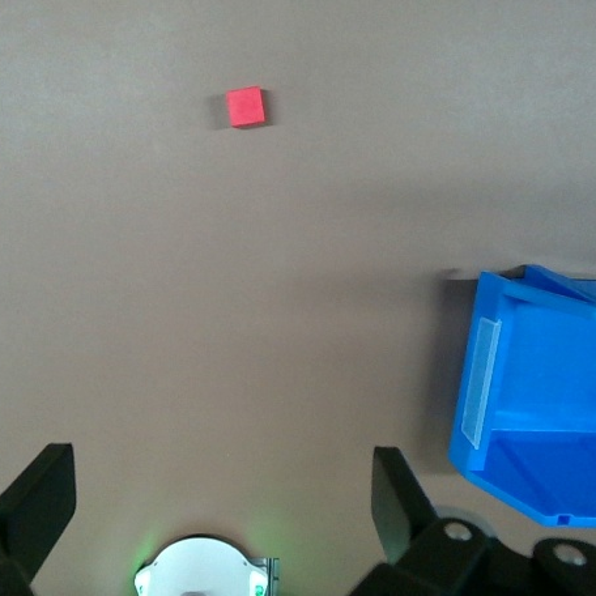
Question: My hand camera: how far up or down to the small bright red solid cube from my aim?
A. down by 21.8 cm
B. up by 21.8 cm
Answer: B. up by 21.8 cm

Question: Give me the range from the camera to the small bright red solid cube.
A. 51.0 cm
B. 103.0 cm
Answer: A. 51.0 cm

